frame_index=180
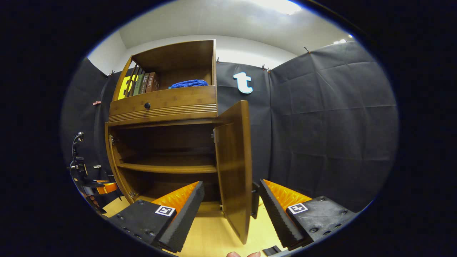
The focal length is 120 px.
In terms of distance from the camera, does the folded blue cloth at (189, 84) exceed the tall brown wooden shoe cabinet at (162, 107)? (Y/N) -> Y
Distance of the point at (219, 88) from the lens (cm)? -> approximately 108cm
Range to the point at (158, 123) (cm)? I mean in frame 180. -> approximately 40cm
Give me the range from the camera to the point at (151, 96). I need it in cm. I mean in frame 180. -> approximately 38cm
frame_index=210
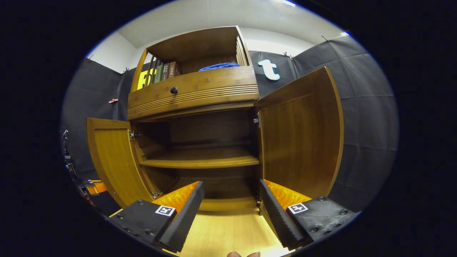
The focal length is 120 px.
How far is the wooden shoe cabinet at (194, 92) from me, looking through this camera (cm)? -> approximately 36cm
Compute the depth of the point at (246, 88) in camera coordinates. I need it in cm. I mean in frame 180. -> approximately 116cm
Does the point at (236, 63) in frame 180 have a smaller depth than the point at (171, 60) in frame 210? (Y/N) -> N
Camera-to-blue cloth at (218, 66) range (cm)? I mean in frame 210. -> approximately 44cm
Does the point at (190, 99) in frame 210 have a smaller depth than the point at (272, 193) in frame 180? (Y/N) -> N
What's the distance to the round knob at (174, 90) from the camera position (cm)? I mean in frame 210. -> approximately 34cm
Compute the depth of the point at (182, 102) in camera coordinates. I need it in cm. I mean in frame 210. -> approximately 36cm
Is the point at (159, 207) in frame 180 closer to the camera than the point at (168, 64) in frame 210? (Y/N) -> Y
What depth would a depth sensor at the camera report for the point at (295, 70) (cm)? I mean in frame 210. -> approximately 103cm
